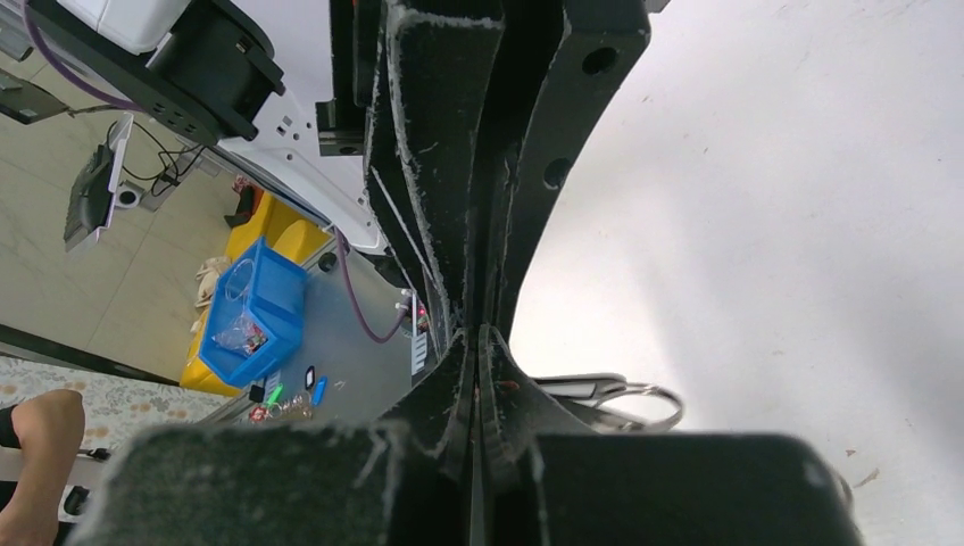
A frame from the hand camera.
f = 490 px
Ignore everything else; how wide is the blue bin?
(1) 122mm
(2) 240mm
2
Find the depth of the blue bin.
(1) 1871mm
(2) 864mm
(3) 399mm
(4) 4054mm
2
